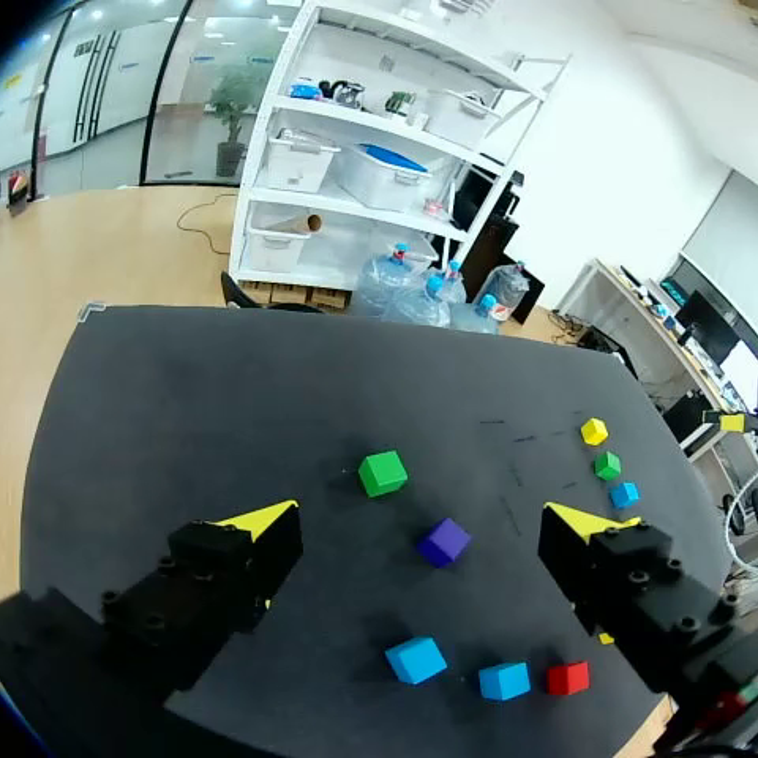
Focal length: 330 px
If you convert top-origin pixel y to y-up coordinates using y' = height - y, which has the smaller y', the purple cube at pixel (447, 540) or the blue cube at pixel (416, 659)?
the blue cube
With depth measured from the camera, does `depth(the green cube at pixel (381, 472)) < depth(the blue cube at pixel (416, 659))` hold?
no
